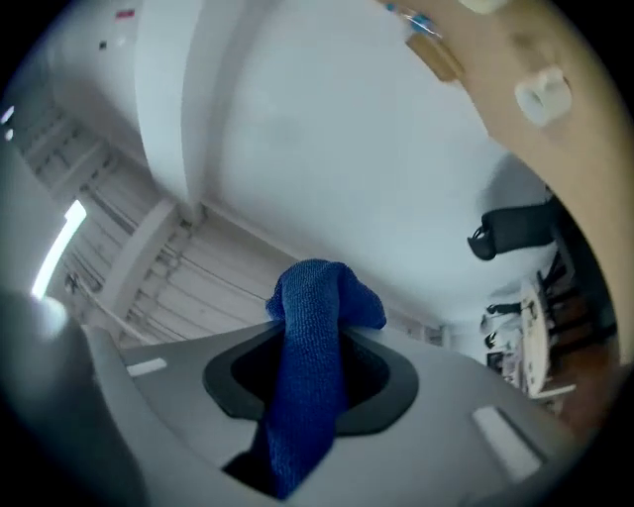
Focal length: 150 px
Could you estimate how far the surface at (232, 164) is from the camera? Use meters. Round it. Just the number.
0.95

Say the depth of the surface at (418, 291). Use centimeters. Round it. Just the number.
178

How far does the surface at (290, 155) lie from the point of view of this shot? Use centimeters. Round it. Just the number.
82

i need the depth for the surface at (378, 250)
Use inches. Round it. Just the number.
52

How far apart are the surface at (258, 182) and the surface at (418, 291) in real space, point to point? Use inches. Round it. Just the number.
90

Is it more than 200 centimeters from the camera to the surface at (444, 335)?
yes

